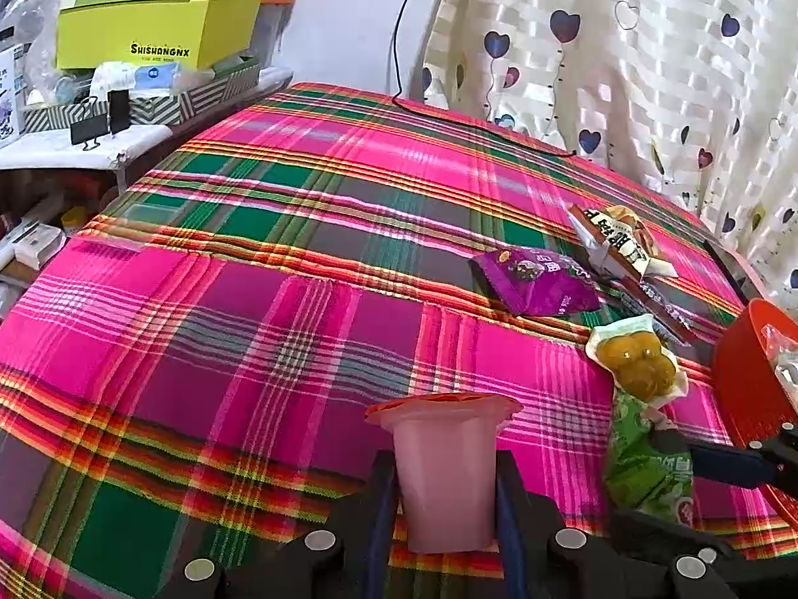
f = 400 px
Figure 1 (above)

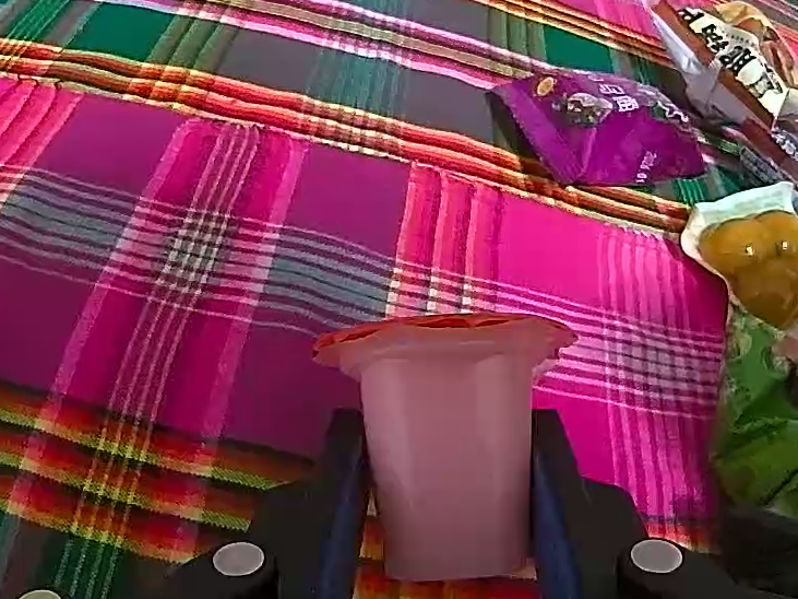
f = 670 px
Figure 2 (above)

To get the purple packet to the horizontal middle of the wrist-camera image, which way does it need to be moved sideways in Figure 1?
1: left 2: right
1
